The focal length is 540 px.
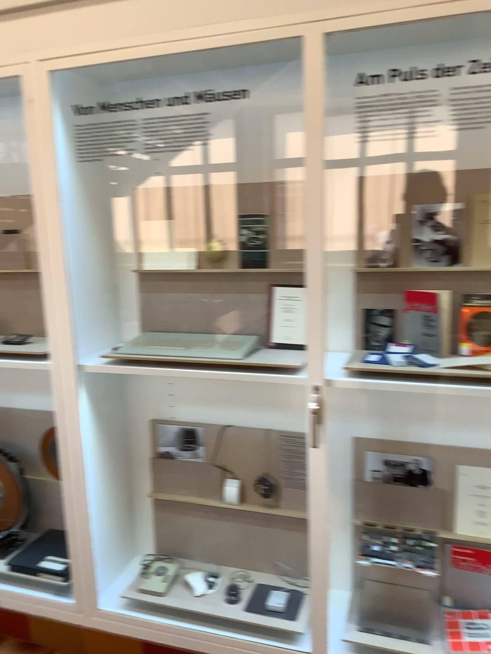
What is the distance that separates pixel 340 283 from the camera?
6.30 feet

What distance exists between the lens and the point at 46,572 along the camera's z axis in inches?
86.5

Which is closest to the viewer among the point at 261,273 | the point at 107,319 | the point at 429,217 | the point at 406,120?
the point at 406,120

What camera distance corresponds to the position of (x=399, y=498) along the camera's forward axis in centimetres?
200

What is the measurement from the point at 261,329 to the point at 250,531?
0.84 m

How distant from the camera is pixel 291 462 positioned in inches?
81.8

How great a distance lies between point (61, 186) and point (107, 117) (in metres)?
0.38

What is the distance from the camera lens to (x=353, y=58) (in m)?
1.76

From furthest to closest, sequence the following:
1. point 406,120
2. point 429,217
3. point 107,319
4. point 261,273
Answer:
point 107,319 > point 261,273 > point 429,217 > point 406,120

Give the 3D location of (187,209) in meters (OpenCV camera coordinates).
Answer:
(-0.22, -0.42, 2.04)

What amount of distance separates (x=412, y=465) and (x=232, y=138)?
1.35 metres

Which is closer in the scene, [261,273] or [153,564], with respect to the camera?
[261,273]

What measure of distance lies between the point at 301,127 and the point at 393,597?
176 cm

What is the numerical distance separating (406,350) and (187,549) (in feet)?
4.21

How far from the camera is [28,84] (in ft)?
5.71

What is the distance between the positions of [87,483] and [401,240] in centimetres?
148

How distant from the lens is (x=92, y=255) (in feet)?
6.91

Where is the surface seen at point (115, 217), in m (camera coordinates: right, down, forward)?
(-0.51, -0.41, 2.14)

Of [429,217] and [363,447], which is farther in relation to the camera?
[363,447]

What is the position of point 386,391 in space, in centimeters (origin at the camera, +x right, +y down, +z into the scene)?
(46, 23, 178)

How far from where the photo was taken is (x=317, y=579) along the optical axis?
5.96 feet

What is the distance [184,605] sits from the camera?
2.04 m
